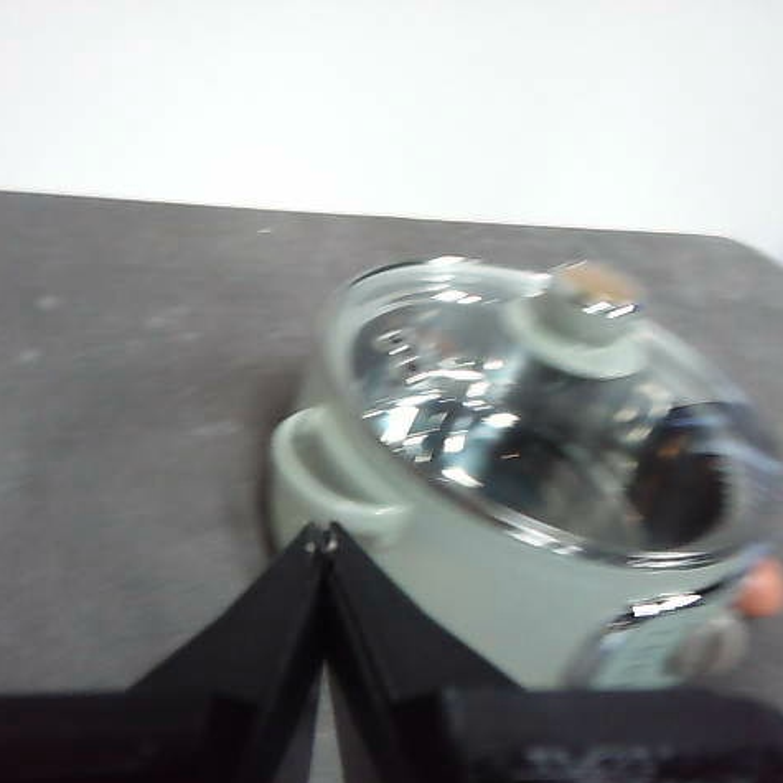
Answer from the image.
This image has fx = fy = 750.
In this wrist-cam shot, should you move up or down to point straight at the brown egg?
down
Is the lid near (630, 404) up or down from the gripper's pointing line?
down
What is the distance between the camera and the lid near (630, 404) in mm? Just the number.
451
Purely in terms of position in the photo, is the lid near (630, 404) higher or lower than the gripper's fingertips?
higher
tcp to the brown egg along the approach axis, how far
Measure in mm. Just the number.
269
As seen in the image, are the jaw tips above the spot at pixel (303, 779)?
yes
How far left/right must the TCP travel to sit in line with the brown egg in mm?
267 right
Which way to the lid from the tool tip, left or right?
right
